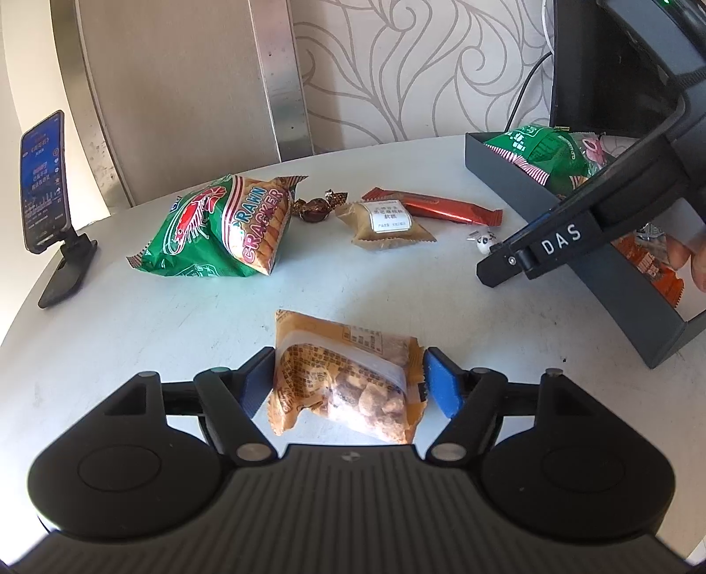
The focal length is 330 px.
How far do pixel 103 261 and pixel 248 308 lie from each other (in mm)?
233

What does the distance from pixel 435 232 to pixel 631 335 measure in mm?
169

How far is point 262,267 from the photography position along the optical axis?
19.2cm

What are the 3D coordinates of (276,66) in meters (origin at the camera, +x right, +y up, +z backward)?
(-0.109, 0.299, -0.390)

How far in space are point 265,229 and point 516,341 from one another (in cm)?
16.6

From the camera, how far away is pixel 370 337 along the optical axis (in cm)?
13.8

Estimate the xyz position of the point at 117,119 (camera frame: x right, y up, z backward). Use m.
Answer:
(-0.379, 0.254, -0.386)

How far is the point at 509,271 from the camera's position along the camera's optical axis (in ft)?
0.595

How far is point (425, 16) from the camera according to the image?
416mm

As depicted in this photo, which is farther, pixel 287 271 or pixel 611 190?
pixel 287 271

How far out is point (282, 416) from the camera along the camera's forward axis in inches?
4.93

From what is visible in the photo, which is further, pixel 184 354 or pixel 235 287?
pixel 235 287

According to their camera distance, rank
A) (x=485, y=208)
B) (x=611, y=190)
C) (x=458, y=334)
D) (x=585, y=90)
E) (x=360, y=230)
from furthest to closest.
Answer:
(x=585, y=90), (x=485, y=208), (x=360, y=230), (x=458, y=334), (x=611, y=190)

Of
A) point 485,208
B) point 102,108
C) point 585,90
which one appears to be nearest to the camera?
point 485,208

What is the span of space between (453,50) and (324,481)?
0.623 metres

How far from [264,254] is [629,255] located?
0.265m

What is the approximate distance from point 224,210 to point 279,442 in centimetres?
14.2

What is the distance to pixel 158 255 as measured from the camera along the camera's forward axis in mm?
204

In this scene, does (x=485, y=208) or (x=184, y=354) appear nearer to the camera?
(x=184, y=354)

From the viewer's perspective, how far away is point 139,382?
0.080 metres

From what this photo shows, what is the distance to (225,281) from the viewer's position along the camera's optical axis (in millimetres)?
241

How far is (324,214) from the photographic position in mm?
283

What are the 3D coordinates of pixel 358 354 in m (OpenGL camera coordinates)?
(0.002, -0.030, -0.128)
